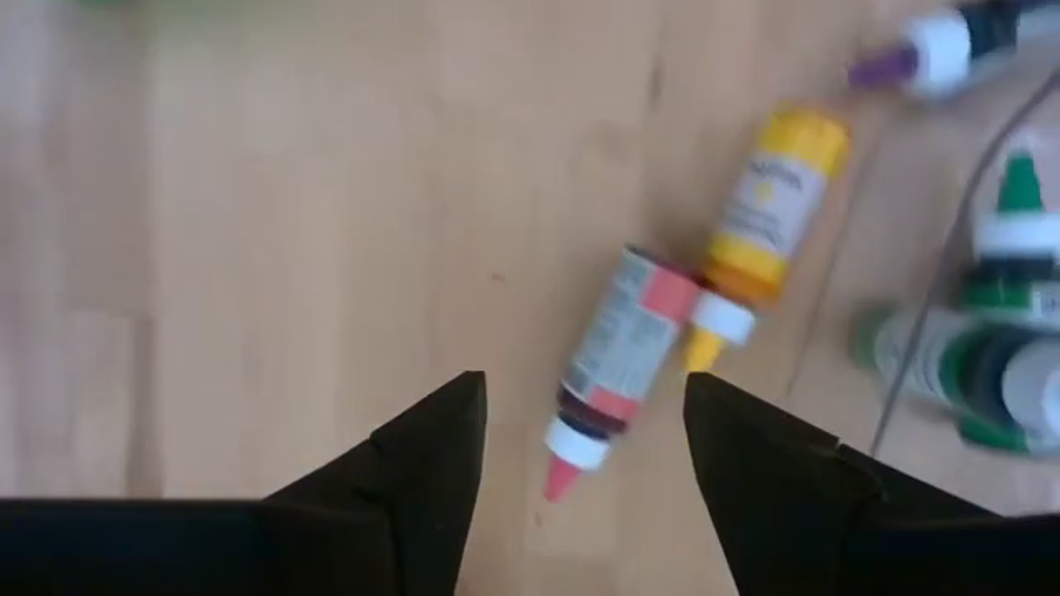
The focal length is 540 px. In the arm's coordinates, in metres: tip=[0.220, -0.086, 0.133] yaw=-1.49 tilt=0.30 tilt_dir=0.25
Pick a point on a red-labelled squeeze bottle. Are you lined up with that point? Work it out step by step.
Red-labelled squeeze bottle: pixel (605, 368)
Spot straight below the gripper: (573, 326)
Offset right in the picture ≈ 0.012 m
Offset up in the picture ≈ -0.014 m
Picture right, in the arm's axes = (cos(yaw), sin(yaw)) = (cos(-1.49), sin(-1.49)) = (0.081, -0.997)
Picture up, in the arm's axes = (-sin(yaw), cos(yaw)) = (0.997, 0.081)
Move = offset right × picture right + offset up × picture up = 0.012 × (0.081, -0.997) + (-0.014) × (0.997, 0.081) = (-0.013, -0.013) m
New position = tip + move = (0.220, -0.086) + (-0.013, -0.013) = (0.207, -0.099) m
Distance to move = √((-0.013)² + (-0.013)²) = 0.018 m
Lined up (within 0.02 m)? 0.018 < 0.02, so yes
